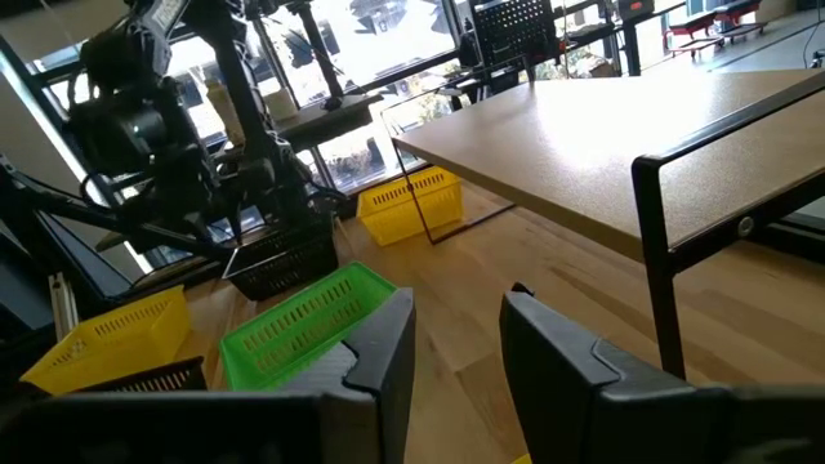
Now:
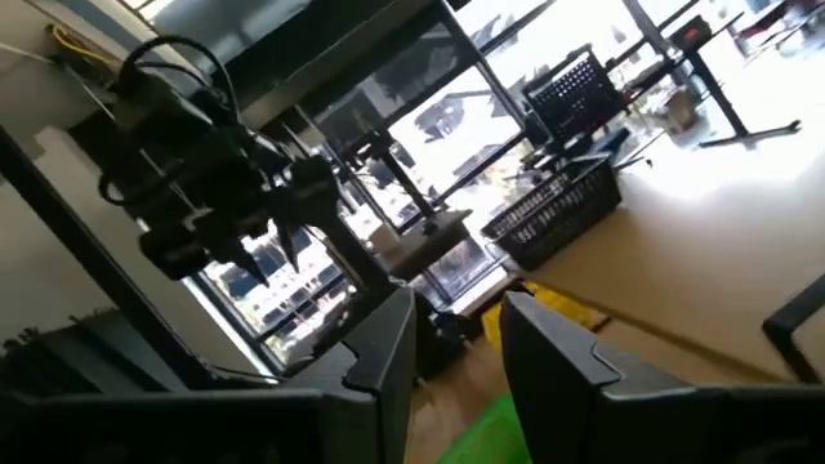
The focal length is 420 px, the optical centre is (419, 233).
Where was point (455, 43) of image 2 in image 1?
out of view
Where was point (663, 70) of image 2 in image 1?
[601, 32]
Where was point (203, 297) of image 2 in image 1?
[43, 118]
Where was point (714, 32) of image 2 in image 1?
[655, 13]
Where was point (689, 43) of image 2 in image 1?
[631, 14]
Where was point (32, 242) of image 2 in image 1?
out of view
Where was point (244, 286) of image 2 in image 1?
hidden
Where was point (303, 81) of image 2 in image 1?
out of view
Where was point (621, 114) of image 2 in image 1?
[552, 62]
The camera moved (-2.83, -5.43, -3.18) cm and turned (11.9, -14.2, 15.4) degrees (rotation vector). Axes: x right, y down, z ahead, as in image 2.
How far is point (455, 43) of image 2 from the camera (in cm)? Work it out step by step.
Match in image 1: out of view, so can't triangulate
Depth ≈ 325.4 cm
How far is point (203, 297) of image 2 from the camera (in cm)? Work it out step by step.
Match in image 1: (43, 118)
Lens distortion: small
With the camera's turn undone = (43, 118) rotated by (-11.9, 14.2, -15.4) degrees = (198, 291)
Shift in y = 291 - 297 = -6 px, too small to triangulate
Depth ≈ 321.4 cm
